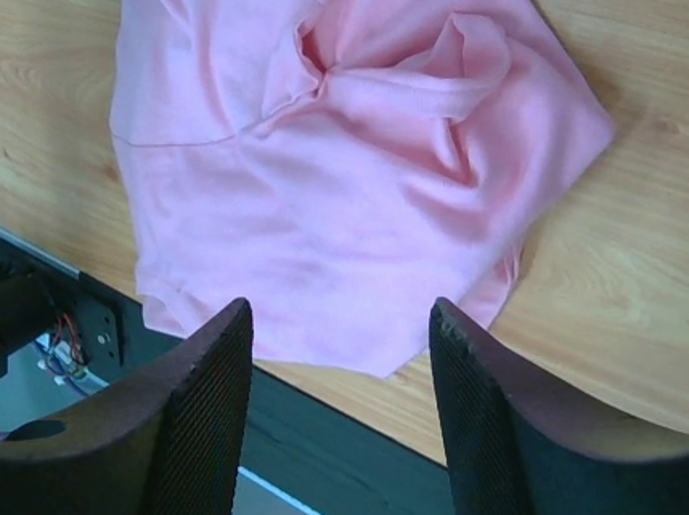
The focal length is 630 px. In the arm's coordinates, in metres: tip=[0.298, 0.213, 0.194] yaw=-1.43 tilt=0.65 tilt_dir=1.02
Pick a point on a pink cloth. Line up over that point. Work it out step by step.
Pink cloth: pixel (350, 114)
Going straight down, the gripper lands at: (507, 147)
Offset right in the image ≈ -0.078 m
Offset up in the image ≈ -0.001 m
Image right, in the arm's axes = (cos(yaw), sin(yaw)) = (cos(-1.43), sin(-1.43)) = (0.140, -0.990)
Image up, in the arm's axes = (-sin(yaw), cos(yaw)) = (0.990, 0.140)
Move = offset right · image right + offset up · image up = -0.078 · (0.140, -0.990) + (-0.001) · (0.990, 0.140) = (-0.012, 0.077) m
New position = tip + move = (0.298, 0.213) + (-0.012, 0.077) = (0.286, 0.290) m
Distance to move = √((-0.012)² + 0.077²) = 0.078 m
Lined up before moving (within 0.02 m)? 0.078 ≥ 0.02, so no
